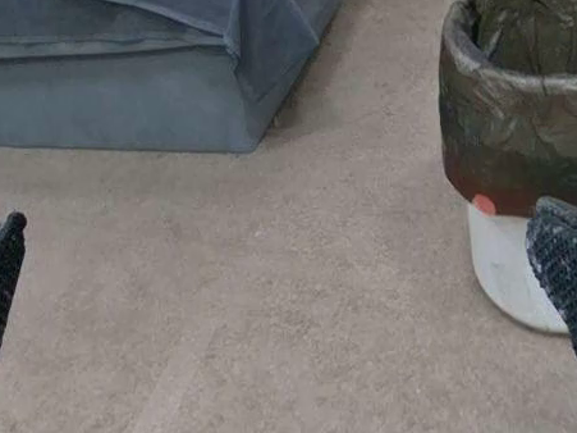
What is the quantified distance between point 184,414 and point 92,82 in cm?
62.5

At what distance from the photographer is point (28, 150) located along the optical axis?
1298 millimetres

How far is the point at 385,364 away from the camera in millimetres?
747

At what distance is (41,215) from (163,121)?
0.259 meters

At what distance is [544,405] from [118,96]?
83.1cm

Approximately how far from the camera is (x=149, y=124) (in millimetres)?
1178

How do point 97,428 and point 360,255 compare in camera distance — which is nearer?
point 97,428

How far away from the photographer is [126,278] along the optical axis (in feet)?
3.042

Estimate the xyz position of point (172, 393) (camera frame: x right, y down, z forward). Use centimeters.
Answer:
(-14.3, 16.2, 76.0)

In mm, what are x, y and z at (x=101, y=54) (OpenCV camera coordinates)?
(-349, -227, 1127)

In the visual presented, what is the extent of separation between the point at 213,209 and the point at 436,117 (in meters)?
0.404

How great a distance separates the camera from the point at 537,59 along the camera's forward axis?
0.796 metres

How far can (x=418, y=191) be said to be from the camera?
96.4cm

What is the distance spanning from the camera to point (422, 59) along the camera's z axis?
1247 mm

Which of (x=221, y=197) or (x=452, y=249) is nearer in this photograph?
(x=452, y=249)

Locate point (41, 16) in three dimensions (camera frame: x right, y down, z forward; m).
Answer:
(-0.455, -0.277, 1.097)

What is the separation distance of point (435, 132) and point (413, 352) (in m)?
0.399

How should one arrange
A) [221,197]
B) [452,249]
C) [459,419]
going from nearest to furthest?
[459,419], [452,249], [221,197]

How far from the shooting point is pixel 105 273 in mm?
942

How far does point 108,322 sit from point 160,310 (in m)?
0.075

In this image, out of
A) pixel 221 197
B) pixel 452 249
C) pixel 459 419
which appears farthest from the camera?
pixel 221 197

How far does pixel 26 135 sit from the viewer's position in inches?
51.59

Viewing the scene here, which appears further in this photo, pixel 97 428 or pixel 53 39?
pixel 53 39
